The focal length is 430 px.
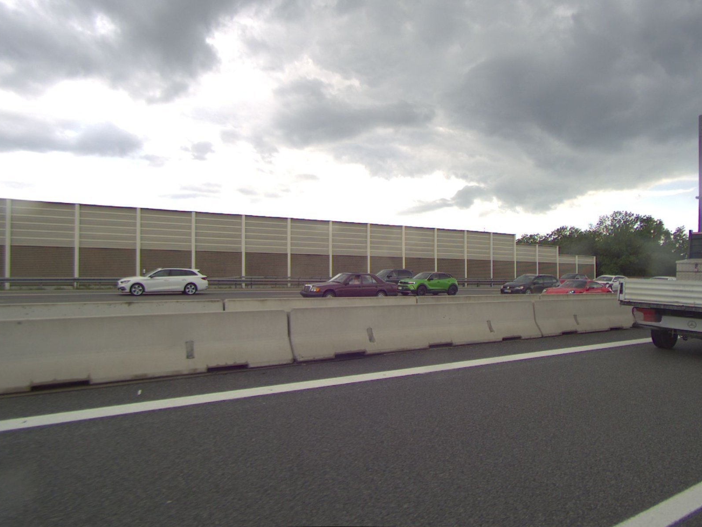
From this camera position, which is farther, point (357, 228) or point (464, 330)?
point (357, 228)

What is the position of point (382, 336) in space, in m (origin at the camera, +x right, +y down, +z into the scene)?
(0.56, 1.23, 7.59)

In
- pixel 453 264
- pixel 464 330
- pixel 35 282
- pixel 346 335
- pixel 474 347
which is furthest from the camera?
pixel 453 264

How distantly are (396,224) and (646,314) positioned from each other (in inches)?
1413

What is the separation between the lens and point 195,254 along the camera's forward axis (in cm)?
3430

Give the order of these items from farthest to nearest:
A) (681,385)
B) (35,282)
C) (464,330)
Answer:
1. (35,282)
2. (464,330)
3. (681,385)

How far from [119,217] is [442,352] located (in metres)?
31.4

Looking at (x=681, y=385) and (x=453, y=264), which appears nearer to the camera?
(x=681, y=385)

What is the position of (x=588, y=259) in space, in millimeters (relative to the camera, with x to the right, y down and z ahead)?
(31917, -496, 58937)

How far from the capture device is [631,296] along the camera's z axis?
6384 mm

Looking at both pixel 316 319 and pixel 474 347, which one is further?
pixel 474 347

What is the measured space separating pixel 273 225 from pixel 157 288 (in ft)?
51.6

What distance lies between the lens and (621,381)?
5.97m

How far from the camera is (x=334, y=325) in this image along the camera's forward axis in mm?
7207

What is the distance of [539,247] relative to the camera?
5390 centimetres

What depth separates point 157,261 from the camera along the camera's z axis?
32967 millimetres

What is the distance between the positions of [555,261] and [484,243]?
1282 cm

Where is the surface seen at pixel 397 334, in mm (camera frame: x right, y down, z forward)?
(830, 1227, 7794)

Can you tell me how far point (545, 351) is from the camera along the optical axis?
7.77 metres

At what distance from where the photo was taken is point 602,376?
6713 mm

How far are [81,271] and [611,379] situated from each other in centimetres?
3382

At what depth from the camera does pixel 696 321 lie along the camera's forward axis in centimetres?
596

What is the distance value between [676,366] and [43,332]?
8.92 meters
